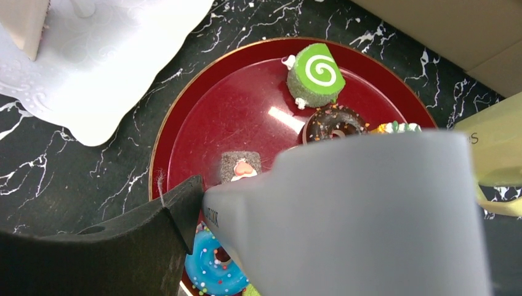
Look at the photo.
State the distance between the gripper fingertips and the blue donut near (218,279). 118 millimetres.
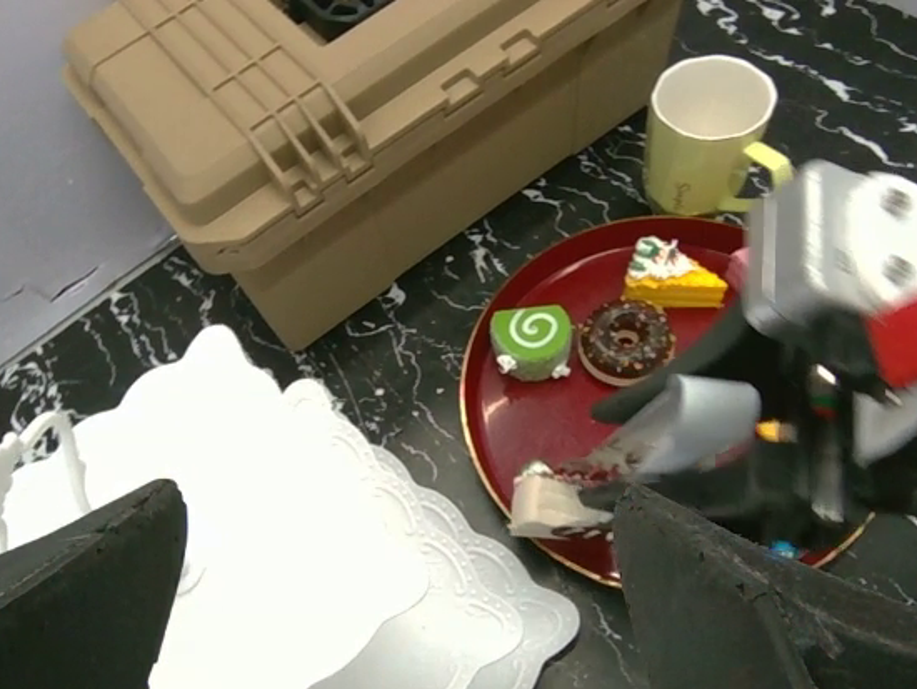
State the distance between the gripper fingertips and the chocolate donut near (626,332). 425 millimetres.
